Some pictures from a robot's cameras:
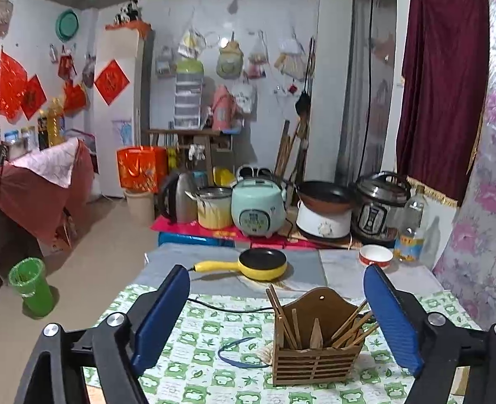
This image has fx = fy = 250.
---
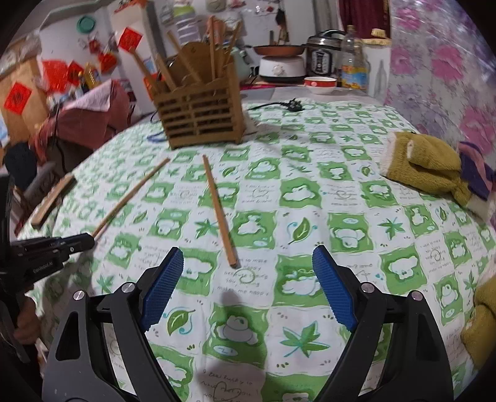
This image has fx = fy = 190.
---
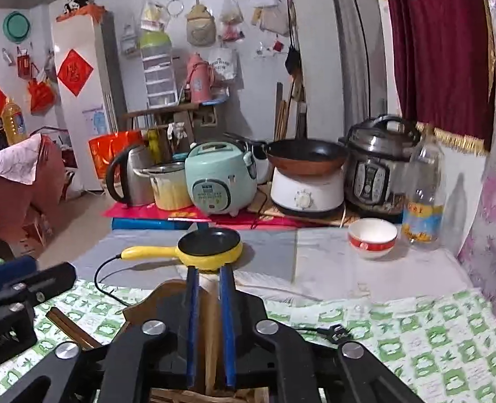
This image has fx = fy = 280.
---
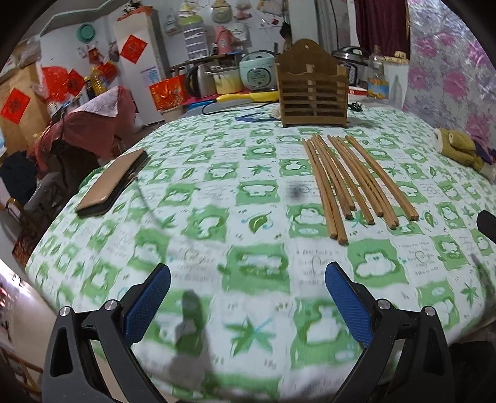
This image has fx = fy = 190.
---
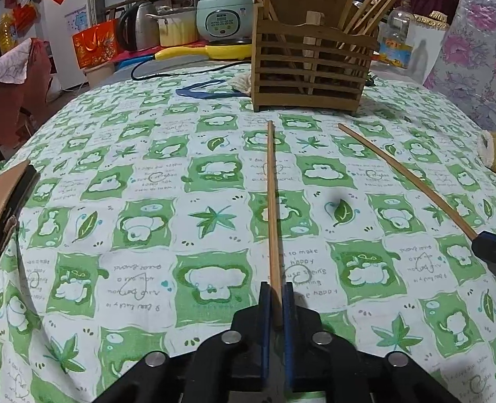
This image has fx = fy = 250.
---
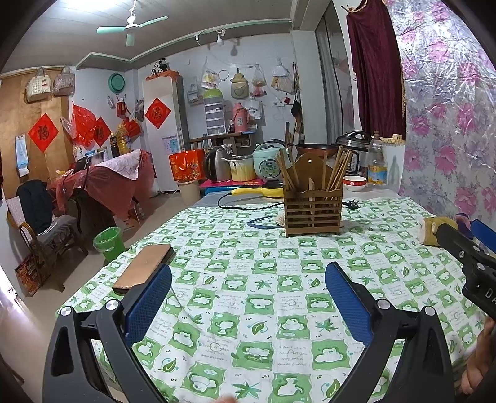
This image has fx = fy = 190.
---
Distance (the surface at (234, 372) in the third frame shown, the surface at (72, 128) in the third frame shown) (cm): 274
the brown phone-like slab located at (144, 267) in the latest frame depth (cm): 34
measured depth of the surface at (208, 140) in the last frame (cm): 226
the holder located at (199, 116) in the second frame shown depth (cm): 30
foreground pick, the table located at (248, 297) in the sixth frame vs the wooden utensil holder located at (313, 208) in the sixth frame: table
